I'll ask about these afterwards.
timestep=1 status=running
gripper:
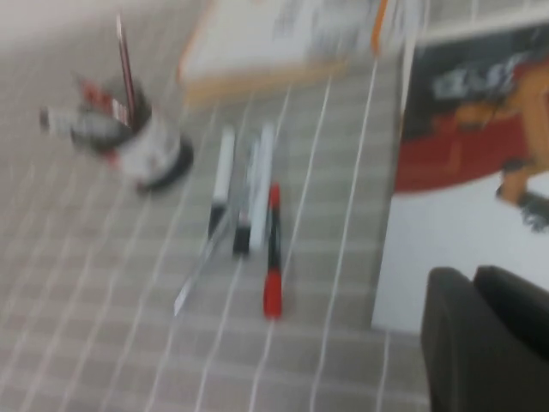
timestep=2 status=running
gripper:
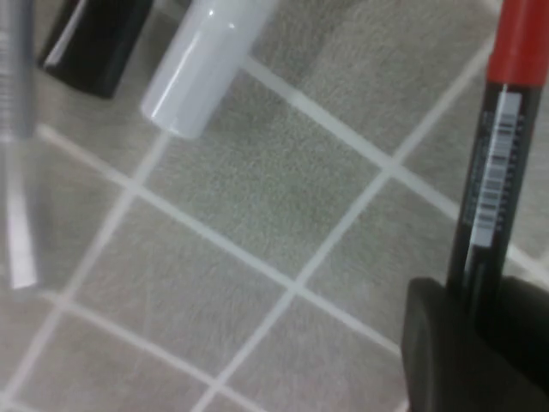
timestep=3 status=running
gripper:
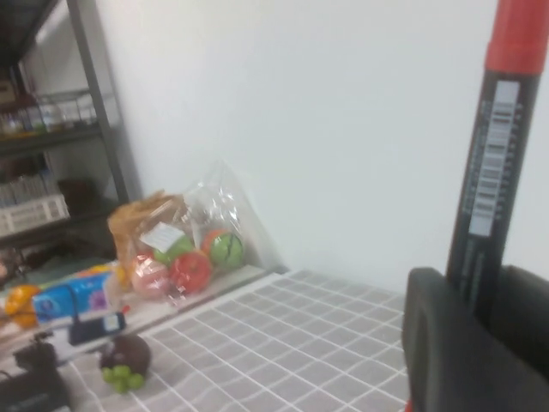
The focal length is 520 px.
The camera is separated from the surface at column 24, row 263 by 185.3 cm.
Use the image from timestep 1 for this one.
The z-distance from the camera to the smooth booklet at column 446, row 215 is 37.8 cm.
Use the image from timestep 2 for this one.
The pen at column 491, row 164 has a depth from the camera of 9.9 cm.
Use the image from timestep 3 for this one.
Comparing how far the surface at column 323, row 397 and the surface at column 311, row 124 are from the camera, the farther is the surface at column 311, row 124.
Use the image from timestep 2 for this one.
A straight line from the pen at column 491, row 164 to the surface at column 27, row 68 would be 9.8 cm long.
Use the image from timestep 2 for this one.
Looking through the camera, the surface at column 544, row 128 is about 12.2 cm away.
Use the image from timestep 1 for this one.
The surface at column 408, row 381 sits 34.5 cm from the camera.
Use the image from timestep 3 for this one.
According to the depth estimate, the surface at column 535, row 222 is 57.5 cm from the camera.
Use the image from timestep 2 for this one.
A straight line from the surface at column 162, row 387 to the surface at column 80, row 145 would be 7.2 cm long.
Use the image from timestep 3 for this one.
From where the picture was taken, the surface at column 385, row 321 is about 68.2 cm away.
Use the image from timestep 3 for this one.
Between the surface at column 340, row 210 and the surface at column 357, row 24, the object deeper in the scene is the surface at column 340, row 210.
